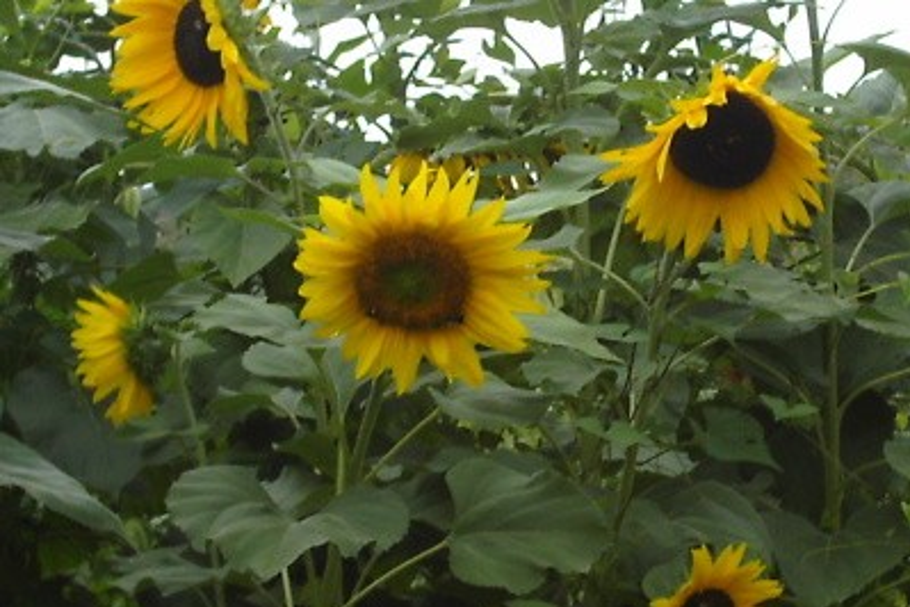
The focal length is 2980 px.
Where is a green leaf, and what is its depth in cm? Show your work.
Location: (518, 525)
Edges: (457, 514), (607, 541)
Span in the image = √((607 − 457)² + (541 − 514)²) = 152 px
Real span ≈ 12.7 cm
Distance from the camera = focal length × real span / span in the image = 2980 × 12.7 / 152 = 249.0 cm
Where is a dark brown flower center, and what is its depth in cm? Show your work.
Location: (413, 281)
Edges: (356, 277), (468, 286)
Span in the image = √((468 − 356)² + (286 − 277)²) = 112 px
Real span ≈ 8.8 cm
Distance from the camera = focal length × real span / span in the image = 2980 × 8.8 / 112 = 234.1 cm
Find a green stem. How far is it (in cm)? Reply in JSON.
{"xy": [388, 578], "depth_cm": 262.2}
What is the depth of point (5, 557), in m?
3.034
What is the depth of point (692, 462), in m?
2.931
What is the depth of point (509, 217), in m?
2.370
